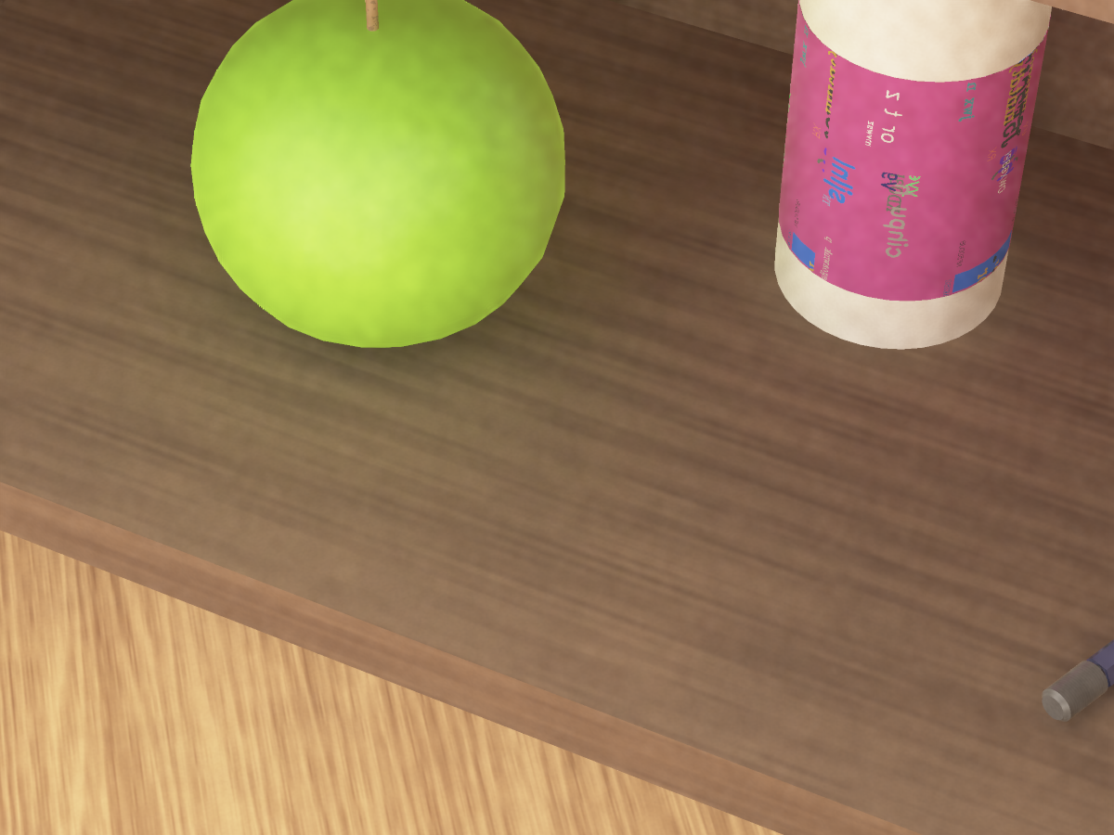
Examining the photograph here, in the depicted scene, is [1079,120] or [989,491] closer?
[989,491]

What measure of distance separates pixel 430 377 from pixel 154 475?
0.215 ft

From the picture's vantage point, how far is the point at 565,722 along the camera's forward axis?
537 mm

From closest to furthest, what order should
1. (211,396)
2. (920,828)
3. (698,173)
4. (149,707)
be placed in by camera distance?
(920,828)
(149,707)
(211,396)
(698,173)

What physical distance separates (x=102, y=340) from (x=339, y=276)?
7.4cm

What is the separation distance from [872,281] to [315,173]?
0.417ft

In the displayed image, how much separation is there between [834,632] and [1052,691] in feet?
0.15

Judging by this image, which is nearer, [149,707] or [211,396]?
[149,707]

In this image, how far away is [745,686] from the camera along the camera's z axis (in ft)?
1.75

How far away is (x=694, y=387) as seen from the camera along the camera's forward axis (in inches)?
23.30

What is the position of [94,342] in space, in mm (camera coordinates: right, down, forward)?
(-104, -17, 600)

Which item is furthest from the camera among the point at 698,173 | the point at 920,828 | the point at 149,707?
the point at 698,173

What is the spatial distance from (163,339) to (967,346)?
0.18 m

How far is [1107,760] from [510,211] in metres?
0.17

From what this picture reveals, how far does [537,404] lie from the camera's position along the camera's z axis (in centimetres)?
58.8

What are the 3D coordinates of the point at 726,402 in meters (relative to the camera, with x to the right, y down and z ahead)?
(0.037, -0.003, 0.589)

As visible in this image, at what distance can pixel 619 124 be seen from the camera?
65.4cm

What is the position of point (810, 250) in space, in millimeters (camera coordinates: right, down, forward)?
(56, -37, 593)

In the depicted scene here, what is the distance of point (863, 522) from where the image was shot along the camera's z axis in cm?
56.4

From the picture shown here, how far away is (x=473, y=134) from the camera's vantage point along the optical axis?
1.811 ft

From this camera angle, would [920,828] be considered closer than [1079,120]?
Yes

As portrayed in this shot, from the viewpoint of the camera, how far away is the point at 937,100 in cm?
54.9

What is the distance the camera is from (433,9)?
566 millimetres
